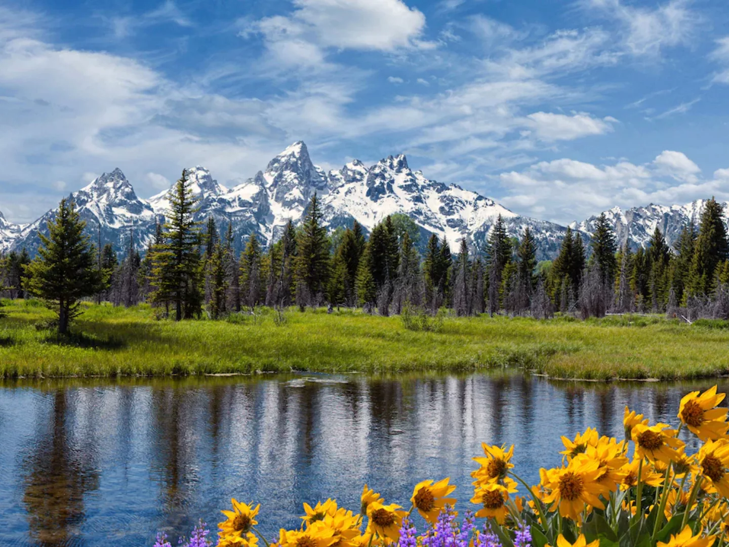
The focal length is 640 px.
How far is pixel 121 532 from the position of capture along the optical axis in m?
9.41

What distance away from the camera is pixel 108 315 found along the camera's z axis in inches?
1854

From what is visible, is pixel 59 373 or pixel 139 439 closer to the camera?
pixel 139 439

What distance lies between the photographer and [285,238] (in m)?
76.9

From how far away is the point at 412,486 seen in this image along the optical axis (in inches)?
454

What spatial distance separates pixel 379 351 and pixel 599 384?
11400 millimetres

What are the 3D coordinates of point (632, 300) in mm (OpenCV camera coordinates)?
(32880, 3273, 78262)

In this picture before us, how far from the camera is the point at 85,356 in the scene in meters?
26.8

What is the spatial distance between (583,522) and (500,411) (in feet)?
56.6

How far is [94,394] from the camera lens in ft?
68.8

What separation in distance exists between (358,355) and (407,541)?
27.8m

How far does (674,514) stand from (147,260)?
252 feet

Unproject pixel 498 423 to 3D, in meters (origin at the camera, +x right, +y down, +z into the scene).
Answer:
(3.63, 4.07, 17.33)

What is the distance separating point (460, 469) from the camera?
12679 millimetres

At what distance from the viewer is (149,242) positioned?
69.7 meters

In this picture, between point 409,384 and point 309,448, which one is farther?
point 409,384

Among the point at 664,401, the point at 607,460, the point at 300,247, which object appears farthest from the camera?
the point at 300,247

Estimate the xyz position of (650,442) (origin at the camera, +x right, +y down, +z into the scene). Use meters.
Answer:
(1.08, 0.64, 2.40)

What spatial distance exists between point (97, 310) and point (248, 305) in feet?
95.5

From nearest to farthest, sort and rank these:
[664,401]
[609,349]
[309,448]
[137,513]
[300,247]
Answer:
[137,513] < [309,448] < [664,401] < [609,349] < [300,247]

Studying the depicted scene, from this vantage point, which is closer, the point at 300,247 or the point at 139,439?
the point at 139,439

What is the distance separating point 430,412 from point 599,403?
5737 mm

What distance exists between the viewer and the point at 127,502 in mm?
10685
